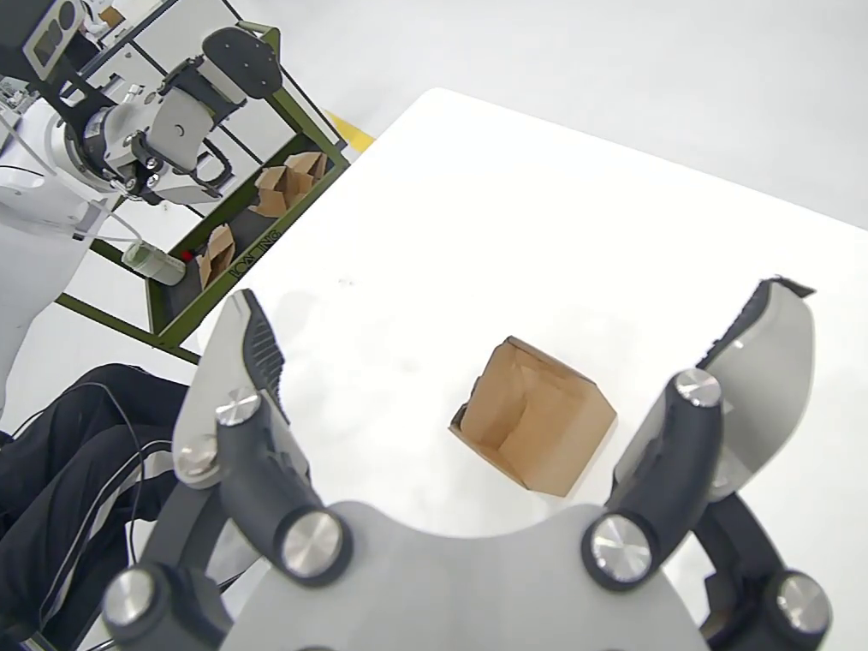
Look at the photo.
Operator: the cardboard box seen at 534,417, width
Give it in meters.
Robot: ~0.106m
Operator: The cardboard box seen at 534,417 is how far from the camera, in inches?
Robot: ~11.8in
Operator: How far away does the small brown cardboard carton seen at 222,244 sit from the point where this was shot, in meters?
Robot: ~1.122m
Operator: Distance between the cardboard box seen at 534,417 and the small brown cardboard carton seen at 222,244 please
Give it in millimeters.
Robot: ~1114mm
